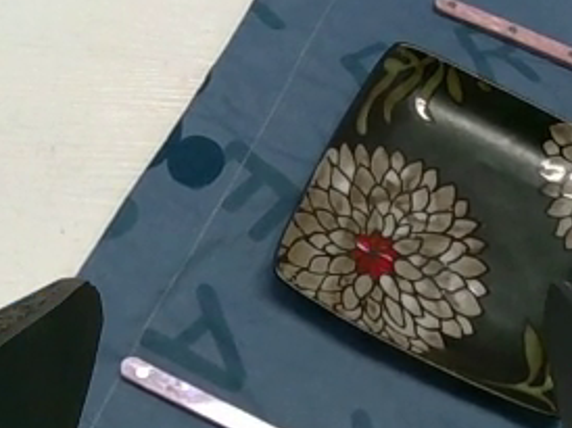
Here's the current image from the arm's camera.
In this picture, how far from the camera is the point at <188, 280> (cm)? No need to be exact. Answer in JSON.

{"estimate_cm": 46}

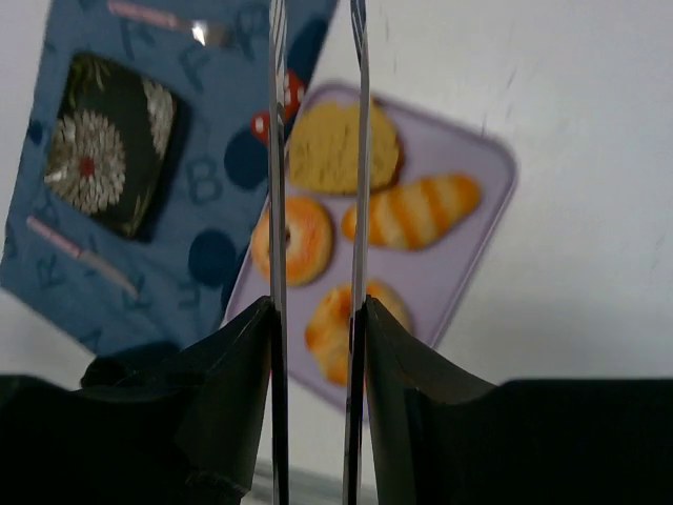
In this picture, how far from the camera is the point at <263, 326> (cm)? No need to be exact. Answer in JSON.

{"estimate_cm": 12}

